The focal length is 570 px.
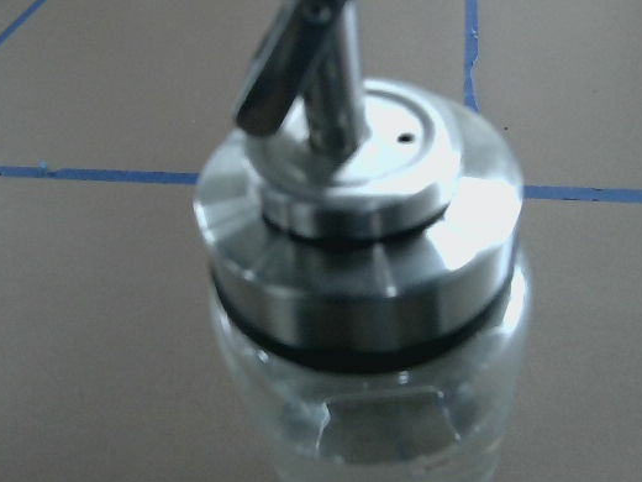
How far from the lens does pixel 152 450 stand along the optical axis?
0.237m

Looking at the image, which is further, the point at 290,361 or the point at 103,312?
the point at 103,312

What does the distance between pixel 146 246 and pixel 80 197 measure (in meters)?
0.066

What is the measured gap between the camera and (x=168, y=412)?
0.813ft

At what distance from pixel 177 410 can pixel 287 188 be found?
0.188m

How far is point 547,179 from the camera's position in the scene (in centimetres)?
32.1

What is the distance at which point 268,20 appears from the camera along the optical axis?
482 mm

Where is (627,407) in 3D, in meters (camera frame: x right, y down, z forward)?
(0.124, 0.067, 0.227)

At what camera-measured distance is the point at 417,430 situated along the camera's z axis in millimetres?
110

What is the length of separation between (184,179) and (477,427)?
0.265 metres

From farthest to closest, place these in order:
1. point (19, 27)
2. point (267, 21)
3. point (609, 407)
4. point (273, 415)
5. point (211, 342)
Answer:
point (19, 27) > point (267, 21) > point (211, 342) > point (609, 407) > point (273, 415)

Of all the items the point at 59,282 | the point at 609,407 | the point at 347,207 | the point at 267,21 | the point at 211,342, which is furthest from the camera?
the point at 267,21

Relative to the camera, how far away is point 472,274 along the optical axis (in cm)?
8.7

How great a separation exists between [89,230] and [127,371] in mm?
102

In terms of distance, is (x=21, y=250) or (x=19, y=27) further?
(x=19, y=27)

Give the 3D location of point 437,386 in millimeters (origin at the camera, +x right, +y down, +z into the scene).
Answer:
(21, 26, 103)

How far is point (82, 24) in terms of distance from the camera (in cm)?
50.7

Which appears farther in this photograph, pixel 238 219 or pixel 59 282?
pixel 59 282

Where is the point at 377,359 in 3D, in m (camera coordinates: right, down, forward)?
(0.009, 0.019, 0.092)

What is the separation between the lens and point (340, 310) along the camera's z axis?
0.086m

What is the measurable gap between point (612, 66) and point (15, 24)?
50.1 cm

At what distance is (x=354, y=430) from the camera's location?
0.353 ft

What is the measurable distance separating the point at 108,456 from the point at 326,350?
0.603ft
